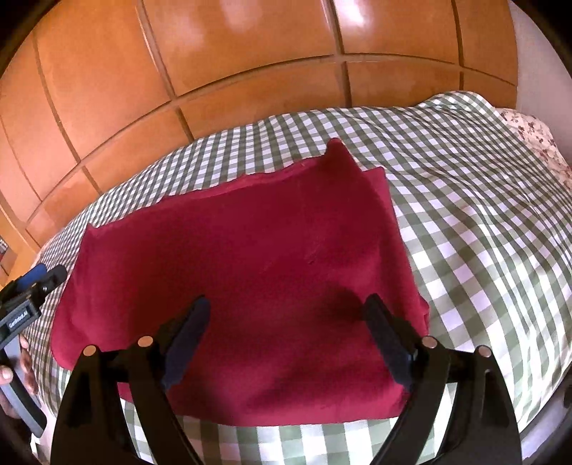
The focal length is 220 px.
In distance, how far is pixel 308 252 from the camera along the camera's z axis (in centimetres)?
17.0

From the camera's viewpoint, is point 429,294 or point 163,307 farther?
point 163,307

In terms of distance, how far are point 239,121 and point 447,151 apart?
457 millimetres

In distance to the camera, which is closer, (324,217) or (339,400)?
(339,400)

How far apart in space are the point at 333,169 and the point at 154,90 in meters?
0.477

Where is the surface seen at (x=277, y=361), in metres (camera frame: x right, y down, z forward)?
(-0.003, 0.074, 0.123)

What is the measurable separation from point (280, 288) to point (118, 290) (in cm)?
18.8

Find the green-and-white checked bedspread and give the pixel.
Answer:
(483, 215)

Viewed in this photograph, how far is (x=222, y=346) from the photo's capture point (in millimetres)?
137

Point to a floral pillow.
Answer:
(536, 143)

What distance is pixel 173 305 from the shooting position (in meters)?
0.169

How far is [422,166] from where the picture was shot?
0.873ft

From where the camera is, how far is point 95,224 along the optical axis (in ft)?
1.408

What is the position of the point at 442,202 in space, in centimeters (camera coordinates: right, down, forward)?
(18.0, -4.3, 20.2)

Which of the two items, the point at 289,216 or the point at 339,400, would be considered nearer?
the point at 339,400

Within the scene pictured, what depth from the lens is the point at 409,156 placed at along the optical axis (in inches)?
11.16

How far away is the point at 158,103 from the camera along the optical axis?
1.307 ft

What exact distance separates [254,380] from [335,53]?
1.939ft

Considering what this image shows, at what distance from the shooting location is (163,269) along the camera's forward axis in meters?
0.197
